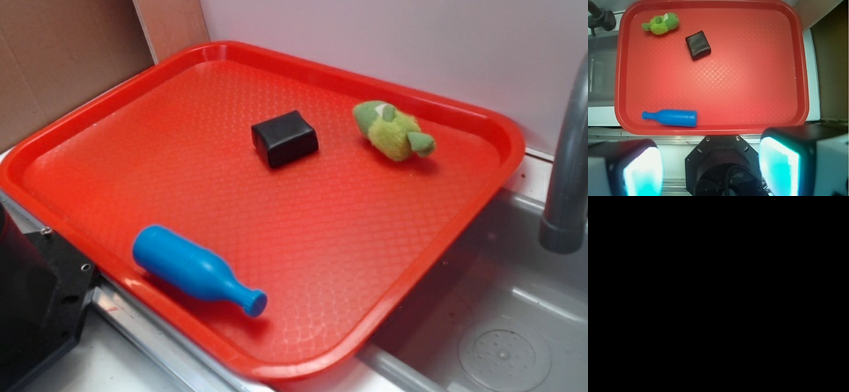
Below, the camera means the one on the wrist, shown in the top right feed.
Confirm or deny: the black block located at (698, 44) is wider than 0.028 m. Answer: yes
